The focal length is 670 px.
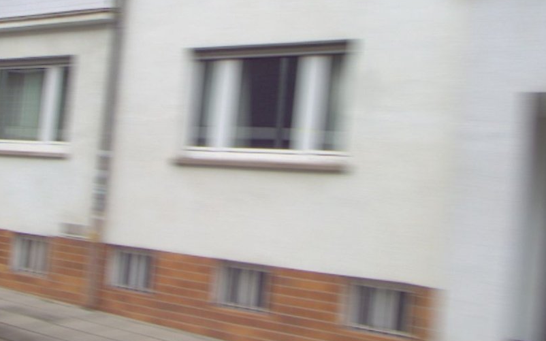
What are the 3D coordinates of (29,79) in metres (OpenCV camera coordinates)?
(-3.85, -1.38, 10.33)

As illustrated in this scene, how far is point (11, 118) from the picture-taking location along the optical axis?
1046 centimetres

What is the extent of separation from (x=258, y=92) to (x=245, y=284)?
508 cm

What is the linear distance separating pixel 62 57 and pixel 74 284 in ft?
10.4

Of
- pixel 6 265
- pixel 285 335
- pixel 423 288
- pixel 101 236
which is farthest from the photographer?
pixel 6 265

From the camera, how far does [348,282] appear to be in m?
7.40

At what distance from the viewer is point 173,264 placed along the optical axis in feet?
27.5

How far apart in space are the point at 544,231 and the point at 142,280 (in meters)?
5.12

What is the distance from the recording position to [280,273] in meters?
7.73

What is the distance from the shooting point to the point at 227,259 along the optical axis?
8.07 meters

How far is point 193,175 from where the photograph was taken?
8417 millimetres

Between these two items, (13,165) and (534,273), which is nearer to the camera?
(534,273)

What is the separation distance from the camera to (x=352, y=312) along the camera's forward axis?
753 cm

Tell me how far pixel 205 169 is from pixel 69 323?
247cm

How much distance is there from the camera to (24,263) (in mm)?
9941

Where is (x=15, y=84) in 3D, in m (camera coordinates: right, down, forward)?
(-4.16, -1.34, 10.52)

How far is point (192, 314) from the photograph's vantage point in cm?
816

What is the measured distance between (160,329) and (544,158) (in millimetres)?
4829

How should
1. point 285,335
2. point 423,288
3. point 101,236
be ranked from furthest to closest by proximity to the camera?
point 101,236, point 285,335, point 423,288

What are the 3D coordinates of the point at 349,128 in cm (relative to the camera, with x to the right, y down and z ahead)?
(82, -44, 763)

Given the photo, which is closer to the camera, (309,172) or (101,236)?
(309,172)

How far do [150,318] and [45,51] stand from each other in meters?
4.17

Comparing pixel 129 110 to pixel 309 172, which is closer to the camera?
pixel 309 172
